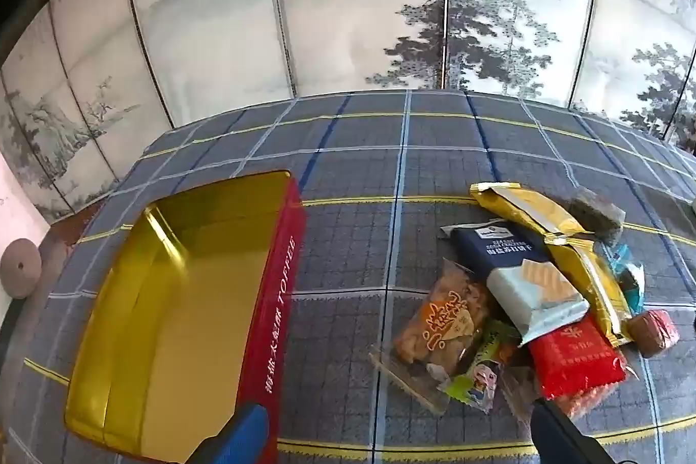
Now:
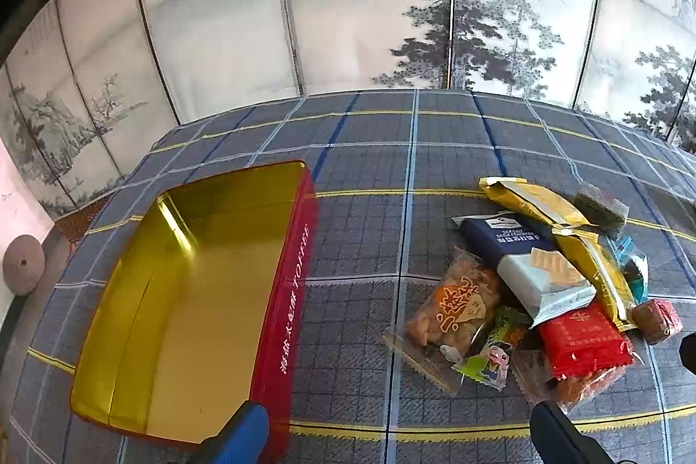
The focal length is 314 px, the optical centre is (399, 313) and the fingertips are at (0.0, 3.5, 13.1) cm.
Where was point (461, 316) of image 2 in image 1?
[448, 333]
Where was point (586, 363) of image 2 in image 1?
[577, 381]
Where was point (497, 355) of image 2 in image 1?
[484, 374]
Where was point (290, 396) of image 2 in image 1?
[277, 414]
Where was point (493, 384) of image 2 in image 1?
[479, 406]
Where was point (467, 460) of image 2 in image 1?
out of view
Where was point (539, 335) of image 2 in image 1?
[529, 352]
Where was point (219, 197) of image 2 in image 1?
[206, 207]
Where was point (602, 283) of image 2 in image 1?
[595, 296]
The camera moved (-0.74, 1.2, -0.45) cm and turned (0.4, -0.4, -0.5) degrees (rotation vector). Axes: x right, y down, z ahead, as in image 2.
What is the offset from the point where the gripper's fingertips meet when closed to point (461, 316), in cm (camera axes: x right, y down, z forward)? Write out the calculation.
In image 1: (448, 333)
Lens distortion: small
With the camera's turn undone = (448, 333) rotated by (-0.4, 0.4, 0.5) degrees = (450, 336)
Disparity in y = 336 - 316 = 20 px
Pixels from centre = 336 - 313 = 23 px
Depth = (focal length · move down - pixels from centre · move ahead) / disparity = (314 · 1.2 - 23 · (-0.45)) / 20 = (376.8 - (-10.35)) / 20 = 387.15 / 20 = 19.4 cm
Right of the camera = (x - centre x) · depth / focal length = (461 - 399) · 19.4 / 314 = 3.8 cm
Down from the camera = (y - centre y) · depth / focal length = (316 - 313) · 19.4 / 314 = 0.2 cm
From the fingertips = (right, down, depth) - fingertips = (3.8, 0.2, 19.4) - (0.0, 3.5, 13.1) = (3.8, -3.3, 6.3) cm
Between the fingers? no
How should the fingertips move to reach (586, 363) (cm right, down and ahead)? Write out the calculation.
In image 1: (577, 381)
Lens distortion: too large to triangulate
Depth ≈ 15.9 cm
Right of the camera ≈ 11.0 cm
Down from the camera ≈ 3.0 cm
From the fingertips = (right, down, depth) - fingertips = (11.0, 3.0, 15.9) - (0.0, 3.5, 13.1) = (11.0, -0.5, 2.8) cm
Between the fingers? no
